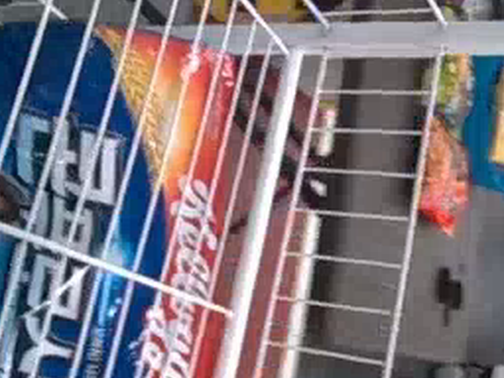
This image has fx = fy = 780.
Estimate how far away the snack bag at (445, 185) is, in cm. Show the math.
Physical span ≈ 16.3 cm
Opposite edges: (440, 228), (452, 134)
Span in the image = √((452 - 440)² + (228 - 134)²) = 95 px
Depth = focal length × physical span / span in the image = 780 × 16.3 / 95 = 133.8 cm
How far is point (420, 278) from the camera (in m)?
1.34
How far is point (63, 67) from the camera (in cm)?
39.5
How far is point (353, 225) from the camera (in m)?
1.06
